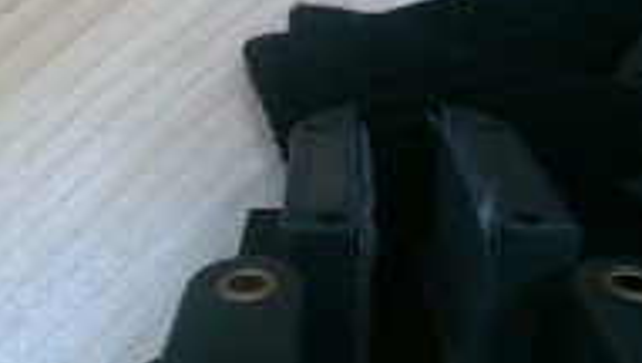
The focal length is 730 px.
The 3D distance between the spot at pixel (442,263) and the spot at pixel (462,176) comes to 12 mm.
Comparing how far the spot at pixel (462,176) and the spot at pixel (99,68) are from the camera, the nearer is the spot at pixel (462,176).
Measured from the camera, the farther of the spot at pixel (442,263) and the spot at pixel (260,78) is the spot at pixel (260,78).
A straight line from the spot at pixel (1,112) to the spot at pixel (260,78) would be 49 mm long.
